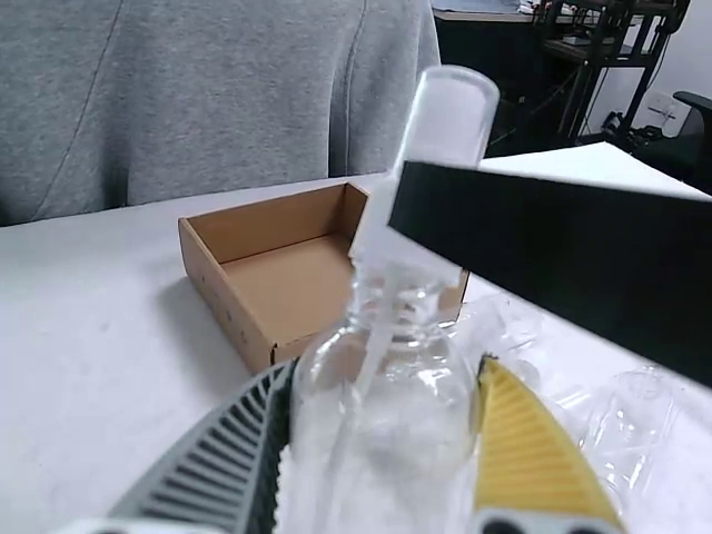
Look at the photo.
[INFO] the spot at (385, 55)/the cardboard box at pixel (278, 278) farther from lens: the spot at (385, 55)
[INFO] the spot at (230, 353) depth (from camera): 13.3 inches
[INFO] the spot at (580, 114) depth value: 73.7 inches
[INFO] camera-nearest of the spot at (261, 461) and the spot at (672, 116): the spot at (261, 461)
